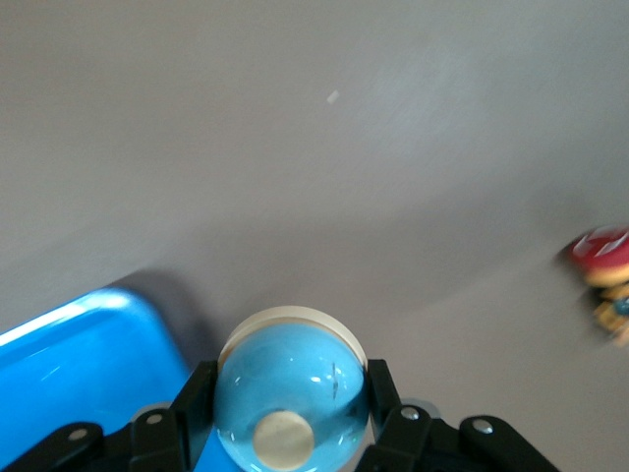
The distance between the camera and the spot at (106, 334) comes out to 28 centimetres.
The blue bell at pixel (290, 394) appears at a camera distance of 13 centimetres.
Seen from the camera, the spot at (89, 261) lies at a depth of 28 centimetres.
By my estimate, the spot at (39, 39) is 26 centimetres from the camera.
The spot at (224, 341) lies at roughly 28 centimetres from the camera.
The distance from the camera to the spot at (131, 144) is 27 centimetres.
